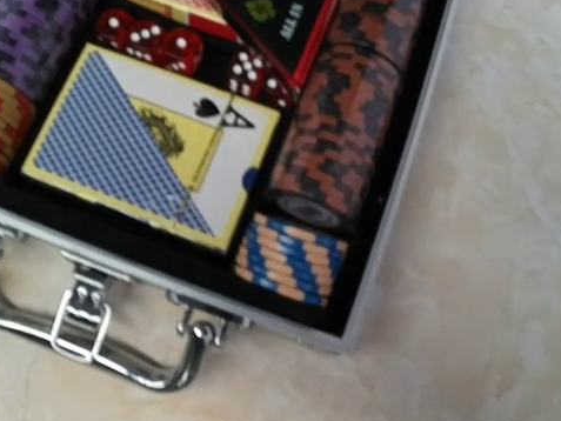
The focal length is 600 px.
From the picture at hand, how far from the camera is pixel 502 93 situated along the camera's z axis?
0.985 ft

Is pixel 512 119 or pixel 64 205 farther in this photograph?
pixel 512 119

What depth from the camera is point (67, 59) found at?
0.249 metres

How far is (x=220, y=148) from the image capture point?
0.801ft

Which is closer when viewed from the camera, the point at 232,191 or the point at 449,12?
the point at 232,191

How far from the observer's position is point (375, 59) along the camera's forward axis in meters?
0.244

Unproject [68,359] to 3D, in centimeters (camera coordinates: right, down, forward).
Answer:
(-8.8, 6.2, 23.6)

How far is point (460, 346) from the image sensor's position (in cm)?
26.0

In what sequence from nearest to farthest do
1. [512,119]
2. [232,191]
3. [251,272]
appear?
[251,272] < [232,191] < [512,119]

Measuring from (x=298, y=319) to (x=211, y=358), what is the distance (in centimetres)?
4.8

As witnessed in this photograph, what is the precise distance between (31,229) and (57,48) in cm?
8.1

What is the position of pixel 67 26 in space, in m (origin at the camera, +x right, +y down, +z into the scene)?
(-0.091, -0.080, 0.244)

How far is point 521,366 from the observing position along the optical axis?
0.261 m

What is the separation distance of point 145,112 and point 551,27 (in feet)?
0.752

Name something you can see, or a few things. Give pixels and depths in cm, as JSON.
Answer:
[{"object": "handle", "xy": [72, 321], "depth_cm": 22.6}, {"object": "blue card deck", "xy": [149, 145], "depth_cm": 24.1}, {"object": "black triangle", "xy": [279, 17], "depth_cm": 26.0}]

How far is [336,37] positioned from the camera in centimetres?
25.2

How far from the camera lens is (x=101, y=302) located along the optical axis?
0.731 ft
